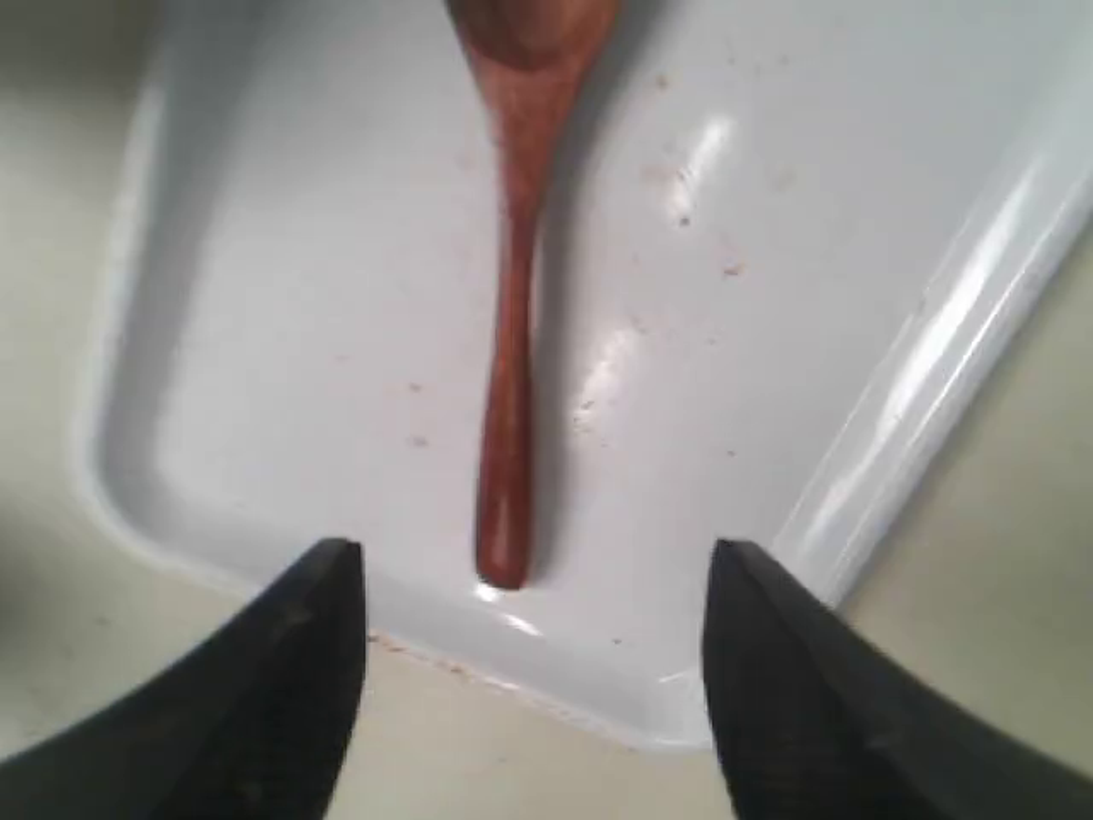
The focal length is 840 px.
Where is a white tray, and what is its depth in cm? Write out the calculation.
Location: (817, 204)
Edges: (91, 373), (984, 373)
Apparent size = 984 - 91 = 893 px
True size ~ 21.5 cm
Depth = focal length * true size / apparent size = 840 * 21.5 / 893 = 20.2 cm
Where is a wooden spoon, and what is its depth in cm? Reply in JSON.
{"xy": [533, 50], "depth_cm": 17.3}
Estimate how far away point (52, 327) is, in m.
0.21
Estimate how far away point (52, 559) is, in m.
0.24
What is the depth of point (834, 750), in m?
0.07
